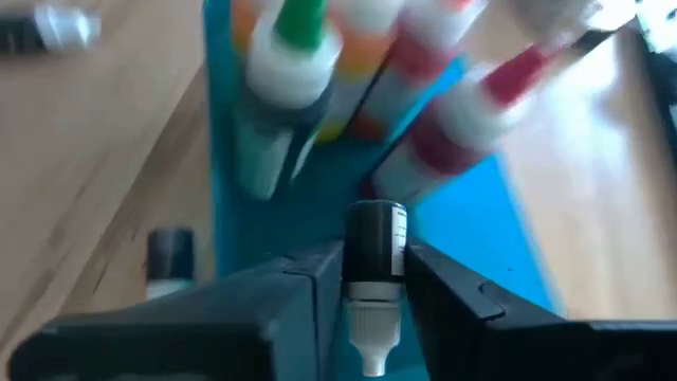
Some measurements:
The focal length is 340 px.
Query: Which is farther out, the dark bottle at column 374, row 259 or pixel column 138, row 221?
Result: Pixel column 138, row 221
Query: Is it pixel column 434, row 365 or pixel column 607, row 156 that's farther from the camera?
Result: Pixel column 607, row 156
Query: How far is pixel column 605, row 316 from where the picture was taken?
Result: 22.8 centimetres
Query: Tell me by how much pixel column 660, row 168 is farther from the camera than pixel column 483, row 97.
Result: 19.6 centimetres
Query: In this image, is pixel column 597, row 58 over 15 centimetres away from the camera?
Result: Yes
Query: Determine the distance from pixel column 483, row 97 to the dark bottle at column 374, row 259.
Result: 7.2 centimetres
Query: Give me the direct distance from pixel column 660, row 168 to pixel column 597, row 58.
Result: 13.2 centimetres
Query: Estimate the distance that separates pixel column 434, row 365 and pixel column 605, row 316.
Result: 21.8 centimetres
